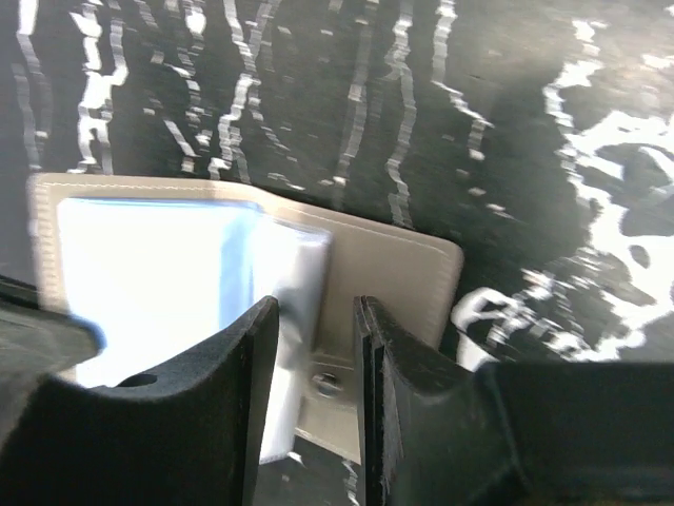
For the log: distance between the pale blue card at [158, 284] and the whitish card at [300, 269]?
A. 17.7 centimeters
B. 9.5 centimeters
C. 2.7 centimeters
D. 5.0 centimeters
D. 5.0 centimeters

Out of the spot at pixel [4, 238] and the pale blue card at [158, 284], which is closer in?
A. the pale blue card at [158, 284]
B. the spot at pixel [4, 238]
A. the pale blue card at [158, 284]

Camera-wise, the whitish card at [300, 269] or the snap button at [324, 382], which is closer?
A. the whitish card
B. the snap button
A. the whitish card

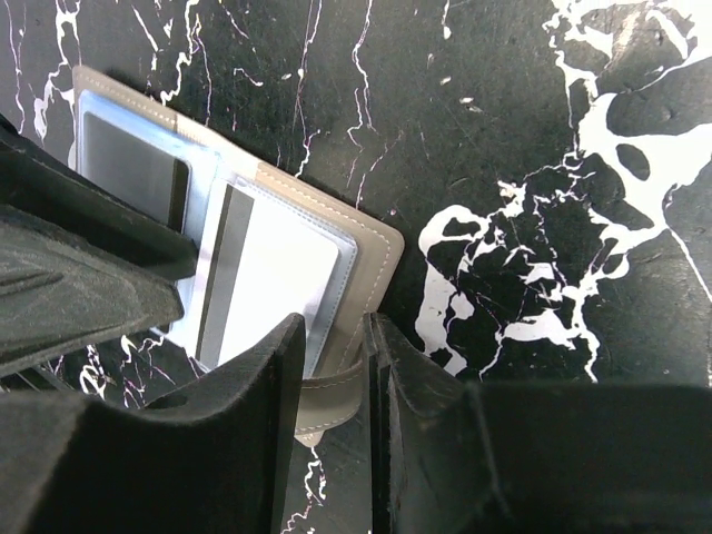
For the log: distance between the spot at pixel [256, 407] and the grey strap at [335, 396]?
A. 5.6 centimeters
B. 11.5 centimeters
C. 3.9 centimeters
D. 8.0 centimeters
D. 8.0 centimeters

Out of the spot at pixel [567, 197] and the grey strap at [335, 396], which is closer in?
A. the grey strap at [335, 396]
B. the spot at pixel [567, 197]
B. the spot at pixel [567, 197]

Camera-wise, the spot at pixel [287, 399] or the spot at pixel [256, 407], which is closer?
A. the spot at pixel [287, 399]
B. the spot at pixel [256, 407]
B. the spot at pixel [256, 407]

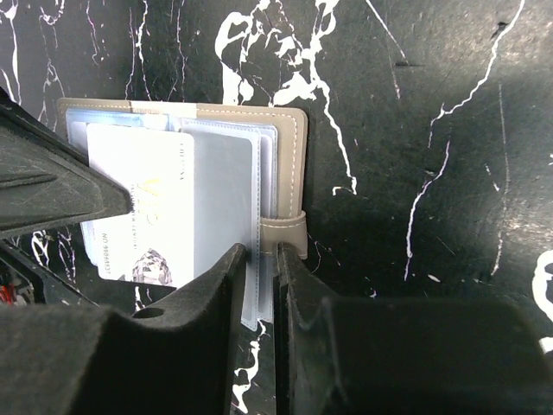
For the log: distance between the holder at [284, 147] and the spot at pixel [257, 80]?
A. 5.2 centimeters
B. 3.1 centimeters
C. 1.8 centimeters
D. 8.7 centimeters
B. 3.1 centimeters

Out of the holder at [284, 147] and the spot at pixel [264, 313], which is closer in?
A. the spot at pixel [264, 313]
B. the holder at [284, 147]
B. the holder at [284, 147]

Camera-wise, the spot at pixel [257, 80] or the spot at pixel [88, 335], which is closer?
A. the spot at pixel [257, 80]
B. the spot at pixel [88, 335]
B. the spot at pixel [88, 335]

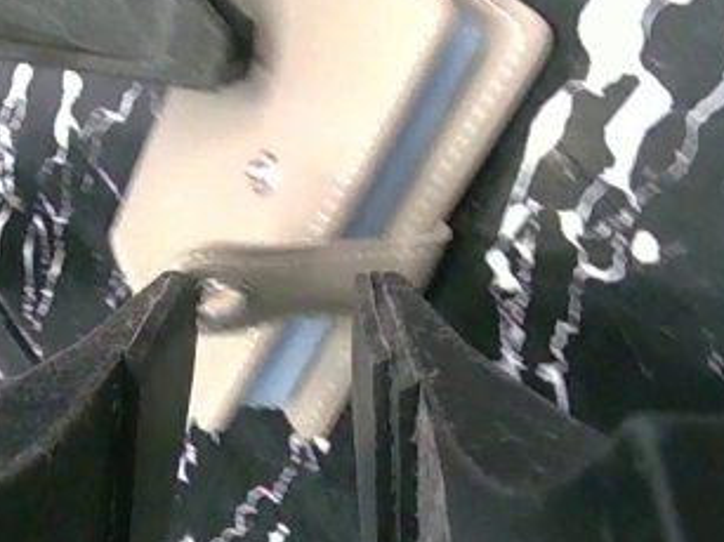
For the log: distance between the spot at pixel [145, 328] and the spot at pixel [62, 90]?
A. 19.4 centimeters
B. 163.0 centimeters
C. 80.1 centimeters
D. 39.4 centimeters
A. 19.4 centimeters

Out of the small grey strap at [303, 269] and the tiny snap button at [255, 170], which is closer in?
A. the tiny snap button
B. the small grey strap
B. the small grey strap

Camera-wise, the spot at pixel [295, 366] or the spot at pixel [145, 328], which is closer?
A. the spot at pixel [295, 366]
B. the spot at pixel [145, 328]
B. the spot at pixel [145, 328]

